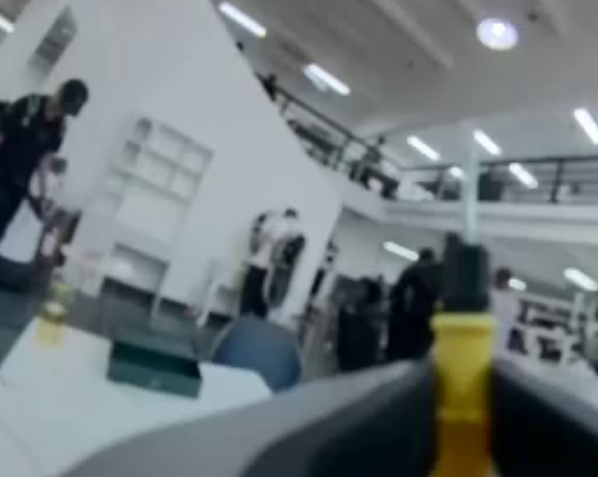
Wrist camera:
Roughly how far is point (x=203, y=196) from point (x=501, y=98) in the actual scene? Report lengths in m. Answer in JSON.
Answer: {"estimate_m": 5.14}
What's the depth of point (x=159, y=236) in this frame? Report lengths in m. Answer in JSON.
Answer: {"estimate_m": 4.24}
How far away from the viewer does point (x=543, y=87) sit? Report lengths in m. Answer in JSON.
Answer: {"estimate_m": 4.46}
Depth reading at point (x=429, y=5)? Report lengths in m. Answer in JSON.
Answer: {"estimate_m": 5.41}
Answer this for the image: point (x=501, y=98) closer to the camera than point (x=184, y=82)? Answer in JSON.
Answer: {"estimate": false}
is the camera less than 3 m away from point (x=203, y=196)
Answer in JSON.
Answer: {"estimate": false}
Range to point (x=259, y=124)? Report lengths in m. Answer in JSON.
Answer: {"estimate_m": 4.48}
